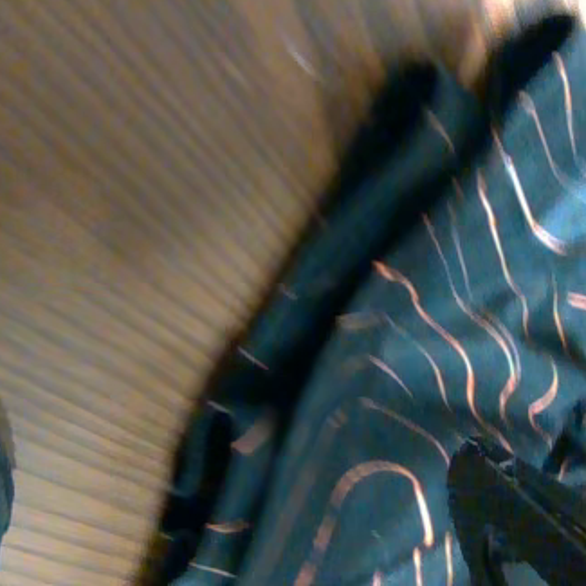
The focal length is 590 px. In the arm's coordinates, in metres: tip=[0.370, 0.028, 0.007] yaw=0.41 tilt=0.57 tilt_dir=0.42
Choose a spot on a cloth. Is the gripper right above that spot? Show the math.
Cloth: pixel (471, 316)
Spot straight below the gripper: (162, 393)
Gap right in the image ≈ 0.078 m
Gap up in the image ≈ -0.001 m
Image right, in the arm's axes = (cos(yaw), sin(yaw)) = (cos(0.41), sin(0.41)) = (0.917, 0.399)
Image up, in the arm's axes = (-sin(yaw), cos(yaw)) = (-0.399, 0.917)
Move = gap right · image right + gap up · image up = 0.078 · (0.917, 0.399) + (-0.001) · (-0.399, 0.917) = (0.072, 0.030) m
Goal = tip + move = (0.370, 0.028) + (0.072, 0.030) = (0.442, 0.058) m
Length of the move = √(0.072² + 0.030²) = 0.078 m
Lined up (within 0.02 m)? 0.078 ≥ 0.02, so no
